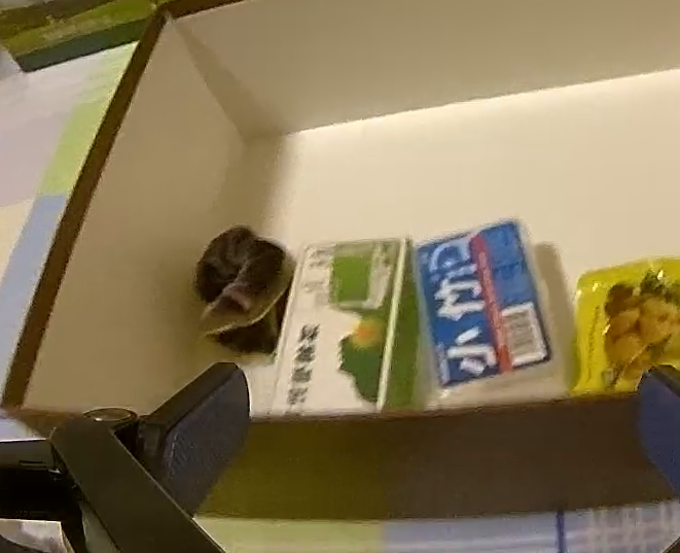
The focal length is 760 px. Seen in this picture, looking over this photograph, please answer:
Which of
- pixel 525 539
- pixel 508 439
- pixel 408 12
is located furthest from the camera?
pixel 408 12

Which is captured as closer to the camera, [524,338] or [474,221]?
[524,338]

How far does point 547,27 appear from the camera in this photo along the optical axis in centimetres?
38.2

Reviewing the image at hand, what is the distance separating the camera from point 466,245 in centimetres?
34.5

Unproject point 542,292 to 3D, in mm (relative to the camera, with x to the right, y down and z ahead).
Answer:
(85, 8, 319)

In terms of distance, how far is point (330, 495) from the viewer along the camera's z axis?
0.293 m

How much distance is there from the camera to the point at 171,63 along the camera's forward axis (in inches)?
16.14

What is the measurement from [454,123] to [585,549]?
9.84 inches

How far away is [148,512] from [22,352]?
0.240 meters

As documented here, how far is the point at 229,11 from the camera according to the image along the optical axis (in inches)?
15.74

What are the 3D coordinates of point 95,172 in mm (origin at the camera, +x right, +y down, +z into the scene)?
(-115, -46, 346)

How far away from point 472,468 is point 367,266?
0.441ft

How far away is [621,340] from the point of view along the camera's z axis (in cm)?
30.7

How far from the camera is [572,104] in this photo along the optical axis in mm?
407

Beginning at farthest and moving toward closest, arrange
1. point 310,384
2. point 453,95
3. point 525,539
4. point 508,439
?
point 453,95 → point 310,384 → point 525,539 → point 508,439

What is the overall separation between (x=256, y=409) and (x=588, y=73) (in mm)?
254

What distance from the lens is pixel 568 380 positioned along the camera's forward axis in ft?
1.051

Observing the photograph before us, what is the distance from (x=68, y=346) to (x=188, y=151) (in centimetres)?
15.0

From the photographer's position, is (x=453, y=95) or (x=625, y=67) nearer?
(x=625, y=67)

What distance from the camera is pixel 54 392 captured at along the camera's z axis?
299 mm

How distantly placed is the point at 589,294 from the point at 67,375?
23.2 cm

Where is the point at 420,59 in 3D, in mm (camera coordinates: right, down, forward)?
(43, -120, 413)

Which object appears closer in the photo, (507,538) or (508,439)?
(508,439)
